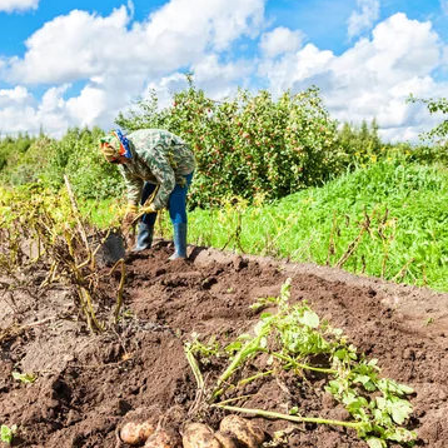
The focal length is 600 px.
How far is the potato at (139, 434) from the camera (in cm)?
222.7
